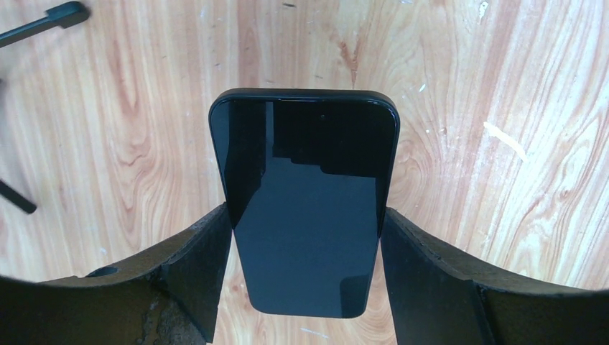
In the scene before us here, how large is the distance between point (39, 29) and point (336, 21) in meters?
0.194

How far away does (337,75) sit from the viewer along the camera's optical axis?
0.602 feet

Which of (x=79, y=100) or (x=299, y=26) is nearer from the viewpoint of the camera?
(x=299, y=26)

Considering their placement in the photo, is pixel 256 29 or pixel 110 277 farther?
pixel 256 29

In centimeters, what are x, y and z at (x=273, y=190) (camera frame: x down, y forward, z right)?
(0.6, 12.9, -1.5)

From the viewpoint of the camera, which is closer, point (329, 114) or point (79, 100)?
point (329, 114)

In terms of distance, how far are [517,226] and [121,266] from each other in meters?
0.204

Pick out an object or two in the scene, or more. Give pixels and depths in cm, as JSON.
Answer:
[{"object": "phone", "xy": [305, 215], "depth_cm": 13.7}]

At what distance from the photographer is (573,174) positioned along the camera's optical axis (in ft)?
0.558

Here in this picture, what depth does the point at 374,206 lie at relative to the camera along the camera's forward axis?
5.18 inches

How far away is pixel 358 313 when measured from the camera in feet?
0.615

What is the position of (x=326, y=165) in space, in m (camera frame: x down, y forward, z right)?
(-0.004, 0.121, 0.006)

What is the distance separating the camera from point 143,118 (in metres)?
0.225

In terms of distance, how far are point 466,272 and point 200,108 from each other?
0.190m

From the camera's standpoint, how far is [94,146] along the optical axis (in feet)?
0.798

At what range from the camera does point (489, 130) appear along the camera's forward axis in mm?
173

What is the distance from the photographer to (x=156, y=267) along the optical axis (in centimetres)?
7.6

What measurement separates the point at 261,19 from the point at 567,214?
212 millimetres
